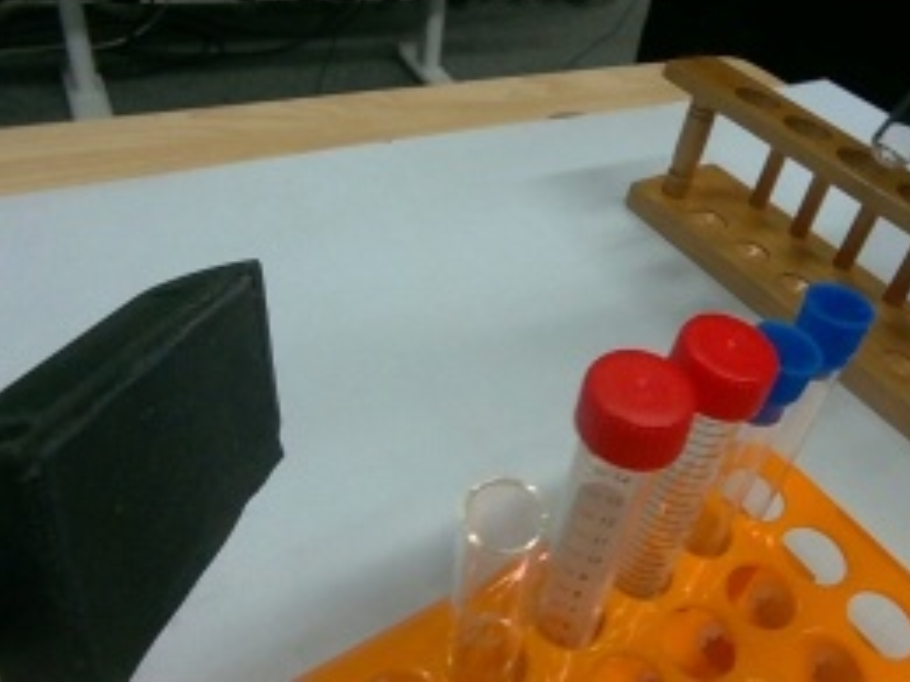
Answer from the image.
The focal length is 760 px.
For the red cap at (631, 414), is its width over 8 millimetres? Answer yes or no.
yes
Give the depth of the blue cap at (834, 320) relative to the camera. [millimetres] Reply in plain English.
The blue cap at (834, 320) has a depth from the camera of 172 millimetres.
